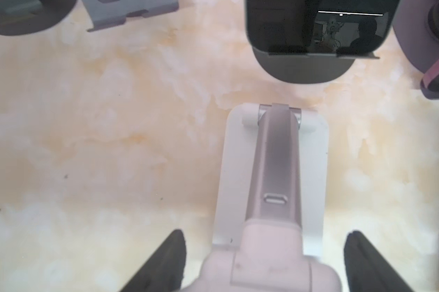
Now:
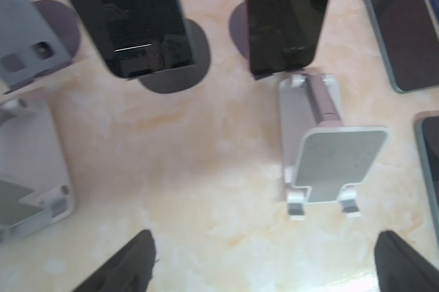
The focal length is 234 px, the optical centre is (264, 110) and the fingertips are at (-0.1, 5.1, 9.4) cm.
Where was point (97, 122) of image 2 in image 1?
[192, 99]
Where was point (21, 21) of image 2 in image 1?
out of view
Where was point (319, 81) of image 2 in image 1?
out of view
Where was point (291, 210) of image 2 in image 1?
out of view
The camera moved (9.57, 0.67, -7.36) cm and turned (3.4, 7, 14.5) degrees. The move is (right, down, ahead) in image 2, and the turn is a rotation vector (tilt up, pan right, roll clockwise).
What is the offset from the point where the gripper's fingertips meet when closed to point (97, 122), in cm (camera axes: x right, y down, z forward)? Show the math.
Match in image 1: (192, 99)
Lens distortion: small
Corrected for the turn = (192, 99) rotated by (-3.4, -7, -14.5) degrees = (161, 136)
Parallax in x = 161 - 97 = 64 px
Pixels from centre = 161 - 264 = -103 px
Depth = (focal length × move right - pixels from centre × move ahead) / parallax = (234 × 9.57 - (-103) × (-7.36)) / 64 = (2239.38 - 758.08) / 64 = 1481.3 / 64 = 23.1 cm
Right of the camera = (x - centre x) × depth / focal length = (97 - 264) × 23.1 / 234 = -16.5 cm
Down from the camera = (y - centre y) × depth / focal length = (122 - 110) × 23.1 / 234 = 1.2 cm
From the fingertips = (right, down, depth) - fingertips = (-16.5, 1.2, 23.1) - (-0.1, 5.1, 9.4) = (-16.4, -3.9, 13.7) cm
Would the fingertips close on that exact spot? no
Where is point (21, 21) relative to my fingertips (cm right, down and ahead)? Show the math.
Match in image 1: out of view, so can't triangulate
Depth ≈ 20.5 cm
Right of the camera ≈ -21.3 cm
Down from the camera ≈ -7.4 cm
From the fingertips = (right, down, depth) - fingertips = (-21.3, -7.4, 20.5) - (-0.1, 5.1, 9.4) = (-21.2, -12.5, 11.1) cm
Would the fingertips close on that exact spot? no
